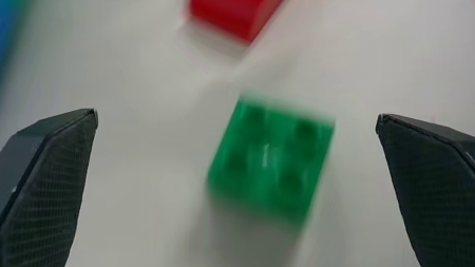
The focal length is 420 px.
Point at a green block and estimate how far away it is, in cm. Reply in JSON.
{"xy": [272, 151], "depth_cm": 12.7}
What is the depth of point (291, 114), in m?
0.132
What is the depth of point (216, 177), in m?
0.128
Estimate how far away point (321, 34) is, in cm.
17.6
